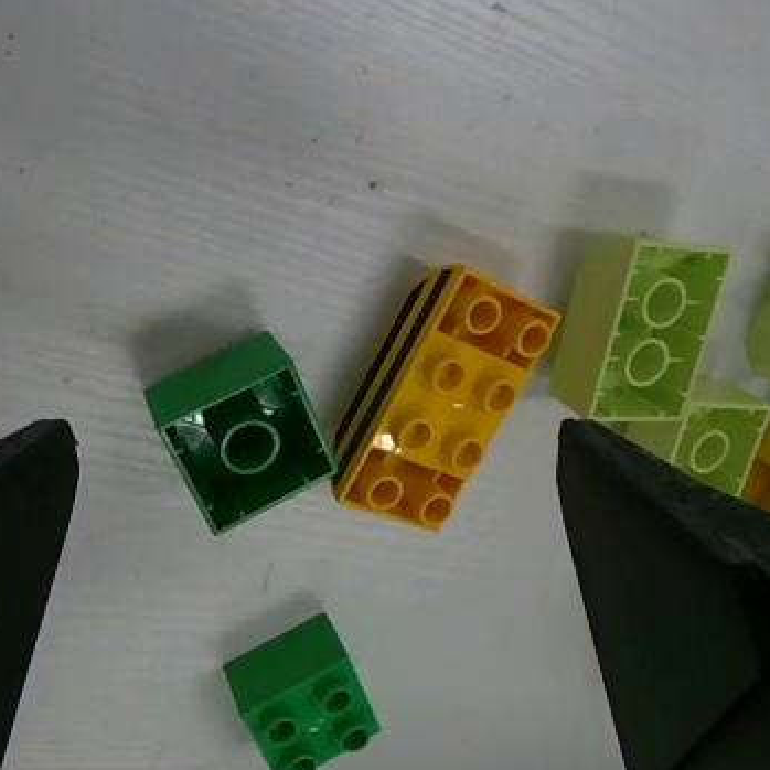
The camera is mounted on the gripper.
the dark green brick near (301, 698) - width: 3 centimeters.
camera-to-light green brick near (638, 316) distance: 21 centimeters.
